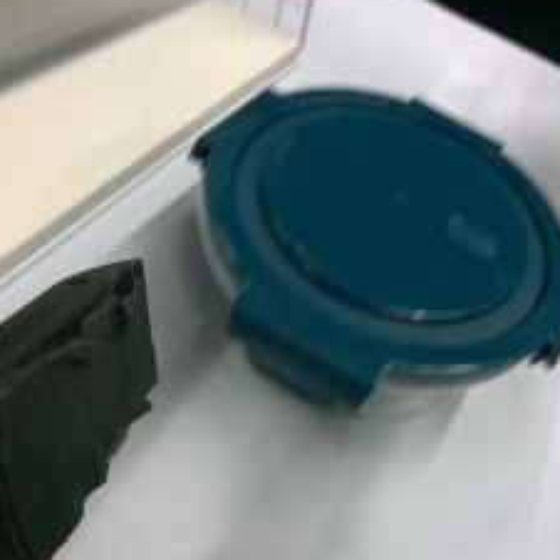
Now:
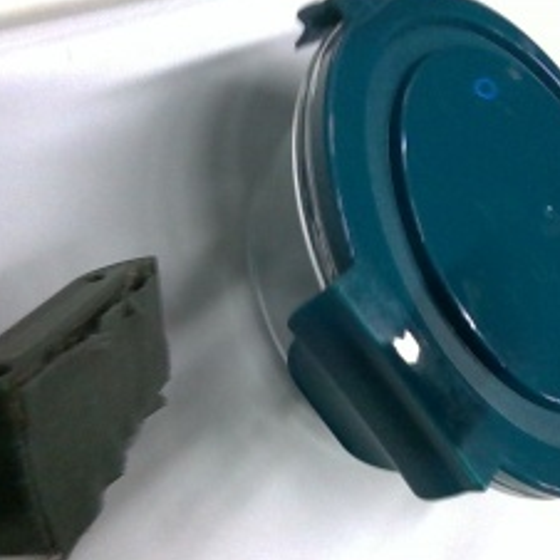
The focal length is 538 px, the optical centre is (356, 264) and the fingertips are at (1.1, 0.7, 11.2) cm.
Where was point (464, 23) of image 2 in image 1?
[304, 108]
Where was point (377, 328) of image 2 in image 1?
[270, 314]
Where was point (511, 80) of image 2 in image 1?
[354, 124]
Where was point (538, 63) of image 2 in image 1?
[377, 104]
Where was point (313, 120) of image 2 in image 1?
[209, 211]
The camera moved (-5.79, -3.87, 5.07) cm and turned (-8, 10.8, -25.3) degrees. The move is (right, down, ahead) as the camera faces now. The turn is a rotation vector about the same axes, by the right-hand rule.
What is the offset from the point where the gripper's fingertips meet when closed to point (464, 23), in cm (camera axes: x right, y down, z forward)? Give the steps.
Same point in image 1: (304, 108)
Lens distortion: small
With the camera's turn undone = (304, 108) rotated by (8, -10.8, 25.3) degrees = (292, -11)
Disparity in x = 292 - 464 = -172 px
Pixels from centre = 292 - 356 = -64 px
Depth = (focal length * move right - pixels from centre * move ahead) / disparity = (538 * (-5.79) - (-64) * 5.07) / (-172) = (-3115.02 - (-324.48)) / (-172) = -2790.54 / (-172) = 16.2 cm
Right of the camera = (x - centre x) * depth / focal length = (464 - 356) * 16.2 / 538 = 3.3 cm
Down from the camera = (y - centre y) * depth / focal length = (23 - 264) * 16.2 / 538 = -7.3 cm
Offset = (right, down, depth) - fingertips = (3.3, -7.3, 16.2) - (1.1, 0.7, 11.2) = (2.2, -8.0, 5.0) cm
Is that point where the fingertips would close? no
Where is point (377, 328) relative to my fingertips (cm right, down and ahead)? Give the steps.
Same point in image 1: (270, 314)
Lens distortion: small
With the camera's turn undone = (270, 314) rotated by (8, -10.8, 25.3) degrees = (167, 175)
Disparity in x = 167 - 377 = -210 px
Pixels from centre = 167 - 356 = -189 px
Depth = (focal length * move right - pixels from centre * move ahead) / disparity = (538 * (-5.79) - (-189) * 5.07) / (-210) = (-3115.02 - (-958.23)) / (-210) = -2156.79 / (-210) = 10.3 cm
Right of the camera = (x - centre x) * depth / focal length = (377 - 356) * 10.3 / 538 = 0.4 cm
Down from the camera = (y - centre y) * depth / focal length = (328 - 264) * 10.3 / 538 = 1.2 cm
Offset = (right, down, depth) - fingertips = (0.4, 1.2, 10.3) - (1.1, 0.7, 11.2) = (-0.7, 0.5, -0.9) cm
Is that point where the fingertips would close? yes
